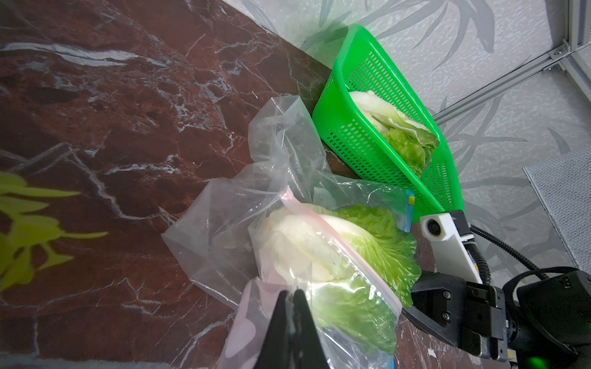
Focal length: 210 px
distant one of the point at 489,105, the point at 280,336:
point at 489,105
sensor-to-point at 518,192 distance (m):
0.613
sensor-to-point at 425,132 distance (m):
0.346
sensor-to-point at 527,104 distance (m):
0.615
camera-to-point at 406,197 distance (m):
0.347
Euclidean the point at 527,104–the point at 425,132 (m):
0.564
